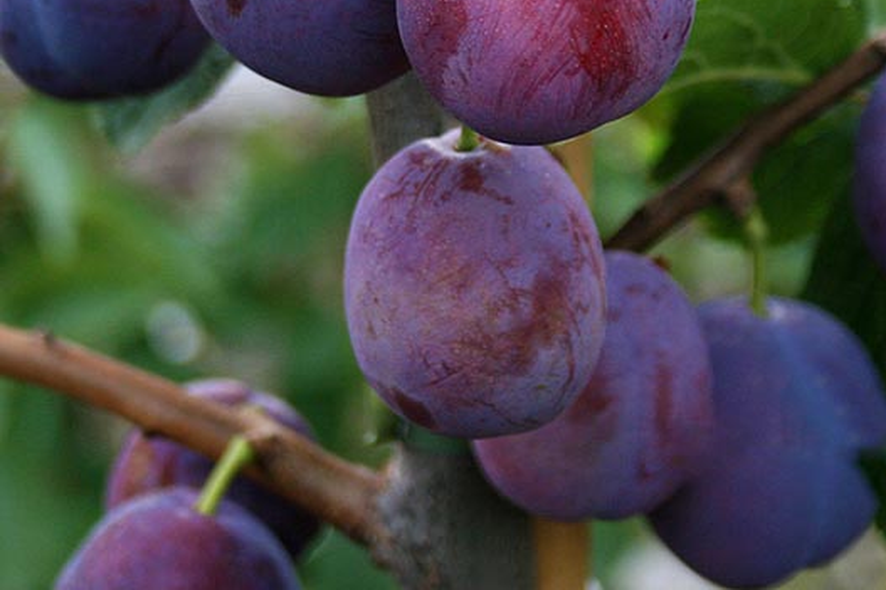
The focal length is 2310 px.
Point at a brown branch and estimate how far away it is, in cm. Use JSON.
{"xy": [789, 116], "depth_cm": 39.8}
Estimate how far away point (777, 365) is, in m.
0.387
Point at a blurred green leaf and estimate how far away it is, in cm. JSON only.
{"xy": [162, 103], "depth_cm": 43.9}
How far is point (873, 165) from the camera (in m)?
0.383
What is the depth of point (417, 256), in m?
0.317
